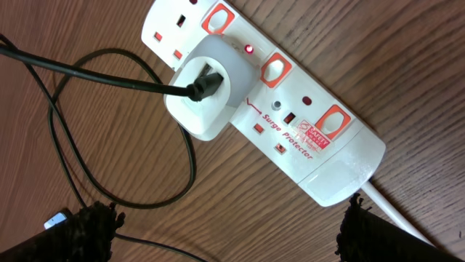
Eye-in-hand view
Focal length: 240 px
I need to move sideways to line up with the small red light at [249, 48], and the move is 1.3 centimetres to the right.
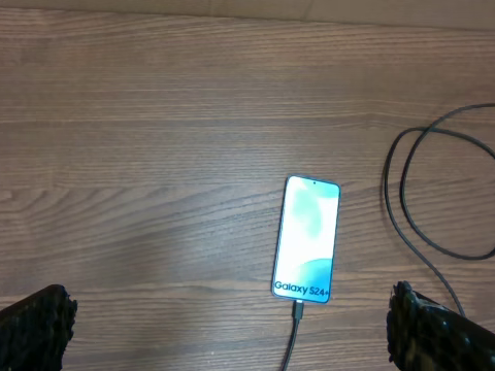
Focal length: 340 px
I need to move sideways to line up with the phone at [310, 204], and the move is 10.1 centimetres to the right.
